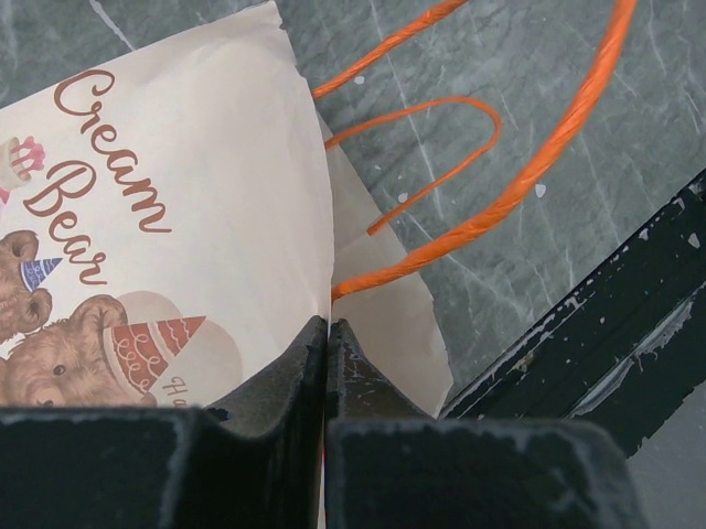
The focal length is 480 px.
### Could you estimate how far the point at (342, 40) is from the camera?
The image puts the point at (342, 40) at a depth of 35.9 cm.

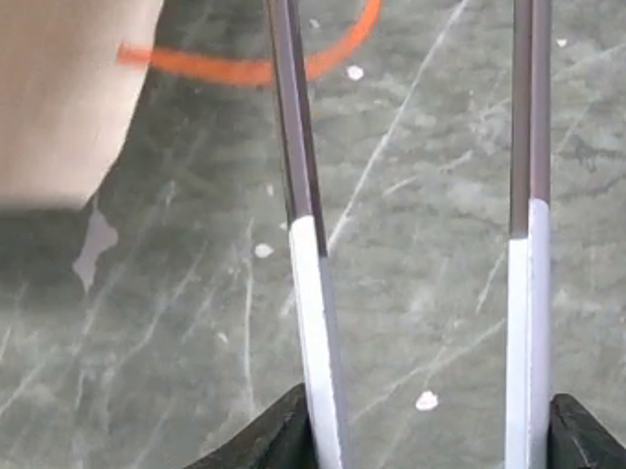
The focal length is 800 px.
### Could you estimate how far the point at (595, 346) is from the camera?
The image puts the point at (595, 346) at a depth of 36.2 cm.

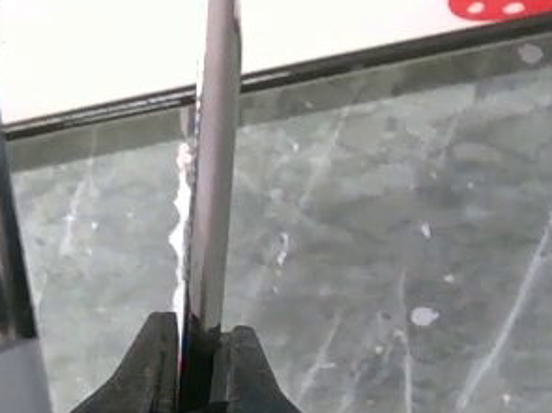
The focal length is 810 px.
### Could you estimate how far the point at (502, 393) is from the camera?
The image puts the point at (502, 393) at a depth of 26.9 cm.

